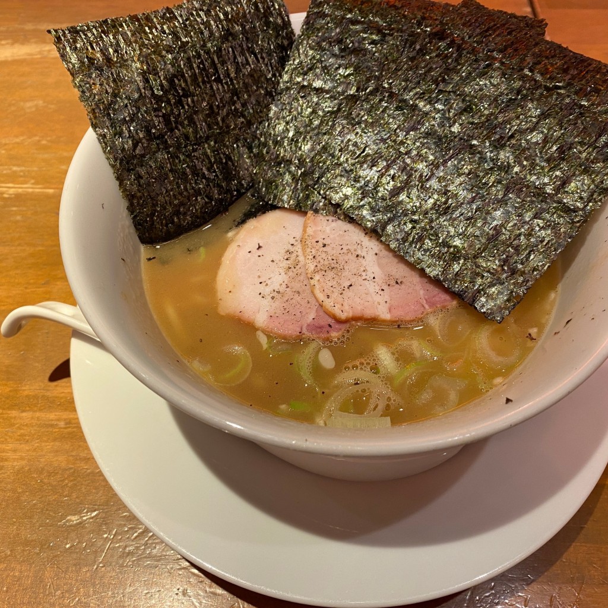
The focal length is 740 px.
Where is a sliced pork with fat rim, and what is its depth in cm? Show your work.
Pixel: (365, 275)
Opposite edges: (302, 240), (449, 306)
Apparent size = √((449 - 302)² + (306 - 240)²) = 161 px
True size ≈ 6.6 cm
Depth = focal length × true size / apparent size = 740 × 6.6 / 161 = 30.3 cm
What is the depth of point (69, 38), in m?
0.277
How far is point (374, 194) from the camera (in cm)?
29.6
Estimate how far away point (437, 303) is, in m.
0.296
